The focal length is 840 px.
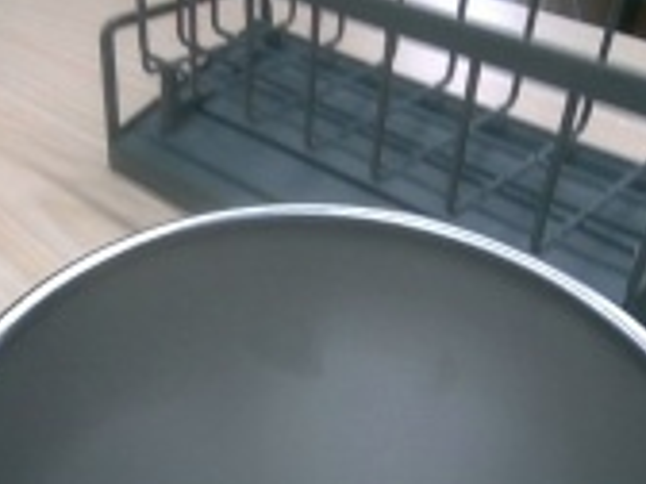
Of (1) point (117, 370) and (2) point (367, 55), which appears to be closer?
(1) point (117, 370)

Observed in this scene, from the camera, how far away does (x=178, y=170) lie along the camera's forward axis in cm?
32.3

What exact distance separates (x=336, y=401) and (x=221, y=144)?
0.762ft

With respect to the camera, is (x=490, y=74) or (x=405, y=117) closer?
(x=405, y=117)

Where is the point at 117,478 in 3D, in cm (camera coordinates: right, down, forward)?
(-2.5, 2.9, 9.8)

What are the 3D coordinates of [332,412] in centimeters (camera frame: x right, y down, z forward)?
(0.1, 2.3, 11.1)

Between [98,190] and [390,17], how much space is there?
0.507 feet

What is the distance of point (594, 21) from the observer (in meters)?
1.967

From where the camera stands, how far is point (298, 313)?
106mm

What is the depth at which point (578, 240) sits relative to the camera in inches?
10.82

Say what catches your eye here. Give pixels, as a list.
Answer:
- rack (494, 94)

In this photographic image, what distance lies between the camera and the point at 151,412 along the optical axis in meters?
0.100

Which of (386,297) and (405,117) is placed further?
(405,117)

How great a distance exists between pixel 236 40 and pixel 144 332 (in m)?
0.279

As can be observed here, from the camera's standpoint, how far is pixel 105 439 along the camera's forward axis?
96 mm

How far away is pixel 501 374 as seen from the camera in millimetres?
101

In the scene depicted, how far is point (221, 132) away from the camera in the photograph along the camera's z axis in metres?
0.334
